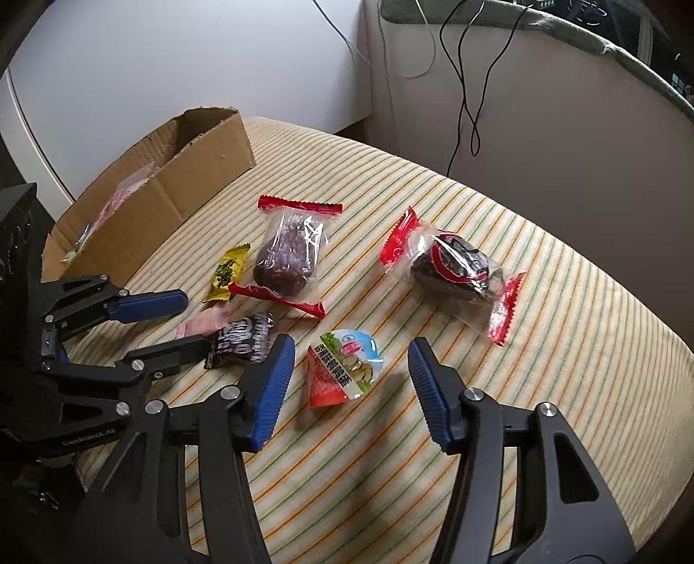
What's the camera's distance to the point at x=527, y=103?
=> 0.298 m.
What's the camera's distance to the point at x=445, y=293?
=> 0.133 m.
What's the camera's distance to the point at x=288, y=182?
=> 0.224 m.
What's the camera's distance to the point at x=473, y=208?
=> 0.184 m.
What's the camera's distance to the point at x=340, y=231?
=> 0.183 m.
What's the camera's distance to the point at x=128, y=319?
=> 0.131 m.
